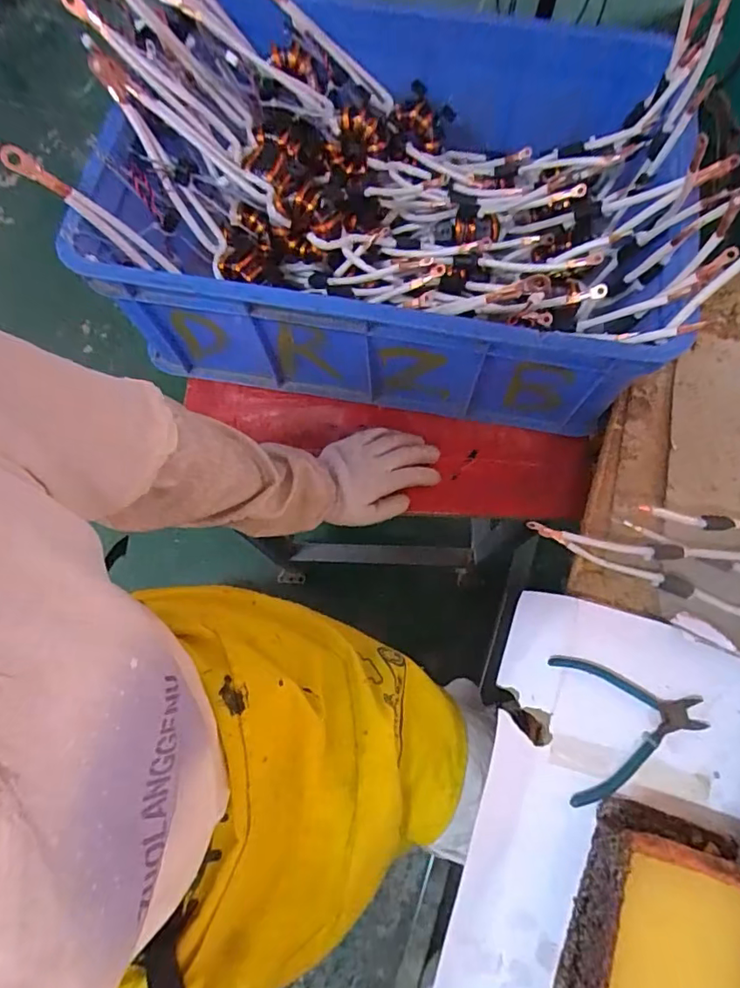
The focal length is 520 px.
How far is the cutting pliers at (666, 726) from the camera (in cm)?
49.0
